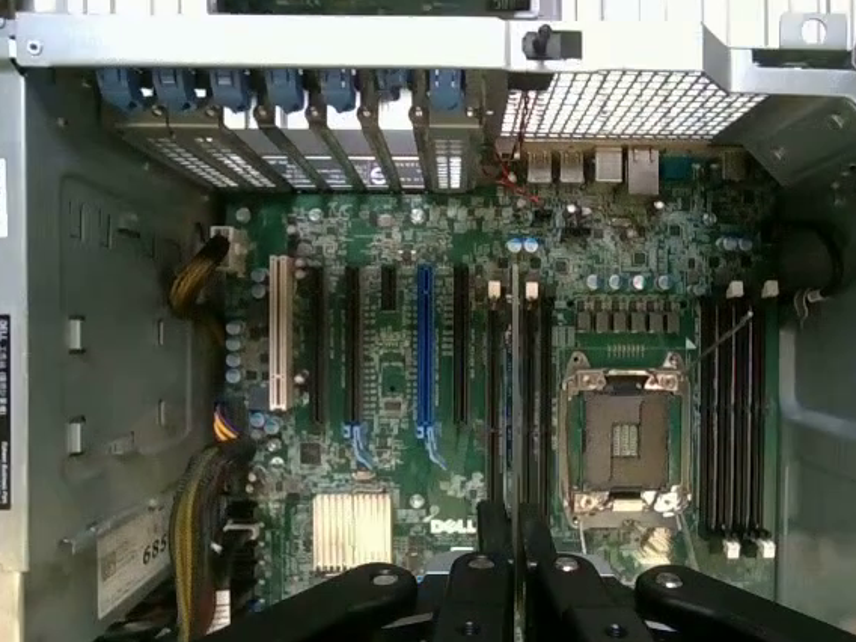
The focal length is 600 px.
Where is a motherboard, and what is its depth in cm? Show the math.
Position in the image: (437, 356)
Endpoints: (225, 384), (775, 372)
Apparent span = sqrt((775 - 225)^2 + (384 - 372)^2) = 550 px
Physical span: about 32.0 cm
Distance from the camera = focal length * physical span / apparent span = 600 * 32.0 / 550 = 34.9 cm
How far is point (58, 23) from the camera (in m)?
0.188
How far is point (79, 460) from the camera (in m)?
0.221
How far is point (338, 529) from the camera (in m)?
0.340
